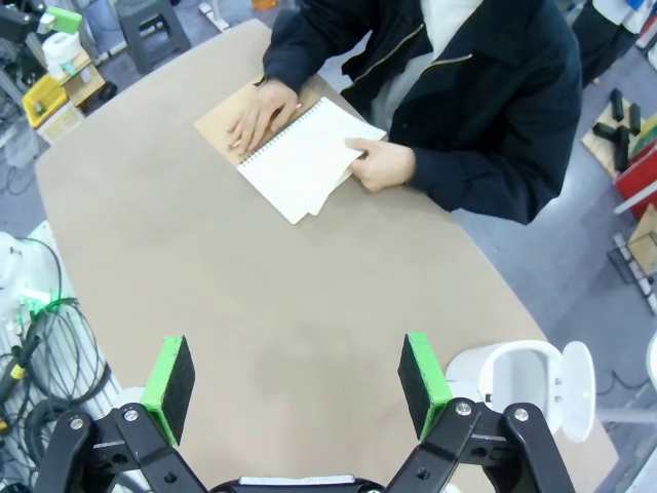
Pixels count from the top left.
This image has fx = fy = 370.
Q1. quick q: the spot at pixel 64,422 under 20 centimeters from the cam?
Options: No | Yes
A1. Yes

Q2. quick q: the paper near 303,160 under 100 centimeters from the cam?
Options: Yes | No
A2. Yes

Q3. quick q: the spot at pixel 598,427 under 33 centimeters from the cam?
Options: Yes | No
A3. No

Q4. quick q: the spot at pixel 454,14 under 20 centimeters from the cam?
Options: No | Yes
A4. No

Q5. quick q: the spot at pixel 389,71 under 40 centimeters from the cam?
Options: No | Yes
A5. No

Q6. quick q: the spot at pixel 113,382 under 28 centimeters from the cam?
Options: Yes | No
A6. No

